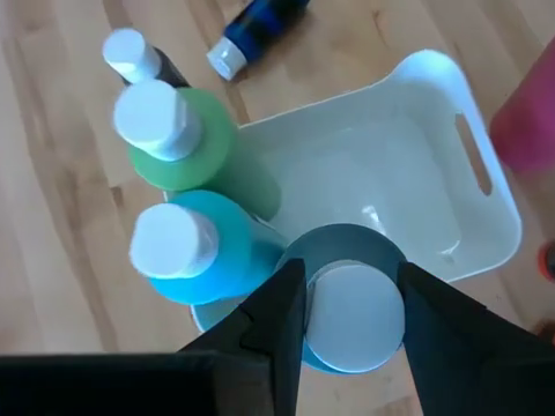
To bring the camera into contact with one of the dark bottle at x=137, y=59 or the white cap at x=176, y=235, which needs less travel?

the white cap

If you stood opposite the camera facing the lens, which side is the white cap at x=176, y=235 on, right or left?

right

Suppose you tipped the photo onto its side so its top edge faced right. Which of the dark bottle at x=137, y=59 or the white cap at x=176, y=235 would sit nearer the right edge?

the dark bottle

